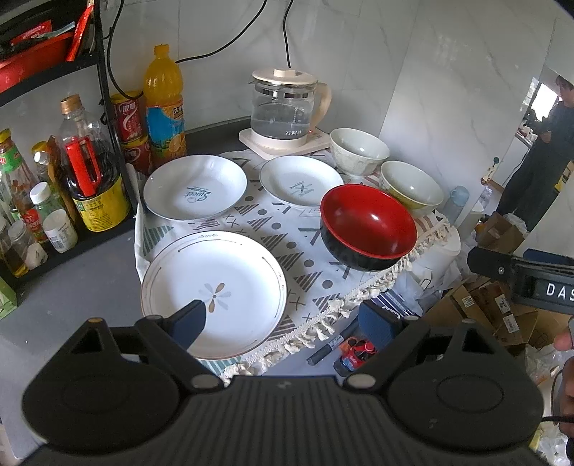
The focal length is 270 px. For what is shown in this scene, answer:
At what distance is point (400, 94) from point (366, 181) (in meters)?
0.756

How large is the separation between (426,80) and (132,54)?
3.628 ft

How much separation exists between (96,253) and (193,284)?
0.685 feet

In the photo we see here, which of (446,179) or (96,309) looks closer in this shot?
(96,309)

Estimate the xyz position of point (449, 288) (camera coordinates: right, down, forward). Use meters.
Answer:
(0.728, 0.210, 0.992)

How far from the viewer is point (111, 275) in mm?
377

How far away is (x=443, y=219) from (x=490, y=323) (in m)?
0.598

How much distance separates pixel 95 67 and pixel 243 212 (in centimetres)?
43.4

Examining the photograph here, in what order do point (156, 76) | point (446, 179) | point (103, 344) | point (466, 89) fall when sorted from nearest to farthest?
point (103, 344)
point (156, 76)
point (466, 89)
point (446, 179)

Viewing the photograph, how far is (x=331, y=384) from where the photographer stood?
0.057 meters

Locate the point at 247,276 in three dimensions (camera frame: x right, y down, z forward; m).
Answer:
(-0.053, 0.055, 0.399)

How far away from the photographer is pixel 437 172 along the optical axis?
3.487ft

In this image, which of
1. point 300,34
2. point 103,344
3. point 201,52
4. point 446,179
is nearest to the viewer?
point 103,344

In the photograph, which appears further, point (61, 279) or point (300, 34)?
point (300, 34)

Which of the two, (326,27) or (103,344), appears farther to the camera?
(326,27)

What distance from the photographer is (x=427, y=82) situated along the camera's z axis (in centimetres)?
89.0

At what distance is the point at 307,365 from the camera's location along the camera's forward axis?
105.9 centimetres

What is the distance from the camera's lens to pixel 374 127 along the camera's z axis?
1154 mm

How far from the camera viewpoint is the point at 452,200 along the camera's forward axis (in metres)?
0.843

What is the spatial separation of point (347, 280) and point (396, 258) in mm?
93

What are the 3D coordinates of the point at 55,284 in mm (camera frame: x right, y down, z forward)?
(-403, 78, 341)

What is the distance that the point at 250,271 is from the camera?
40.2 centimetres

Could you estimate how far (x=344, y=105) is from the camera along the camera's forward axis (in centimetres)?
91.6
